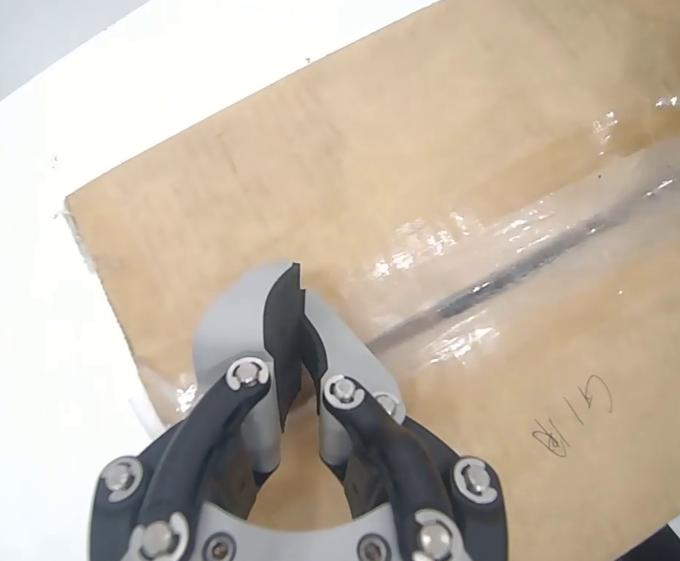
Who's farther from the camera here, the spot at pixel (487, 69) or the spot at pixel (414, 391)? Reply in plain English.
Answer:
Ranking the spot at pixel (487, 69) and the spot at pixel (414, 391) by depth, the farther comes out as the spot at pixel (487, 69).
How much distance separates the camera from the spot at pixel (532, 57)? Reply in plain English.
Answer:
In this image, the depth of the spot at pixel (532, 57) is roughly 16.5 cm.
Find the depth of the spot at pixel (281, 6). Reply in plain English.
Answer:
The distance from the camera to the spot at pixel (281, 6) comes out to 34.6 cm.
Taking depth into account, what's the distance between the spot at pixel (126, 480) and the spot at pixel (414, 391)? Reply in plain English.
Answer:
The real-world distance between the spot at pixel (126, 480) and the spot at pixel (414, 391) is approximately 10.1 cm.
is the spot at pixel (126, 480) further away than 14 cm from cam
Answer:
No
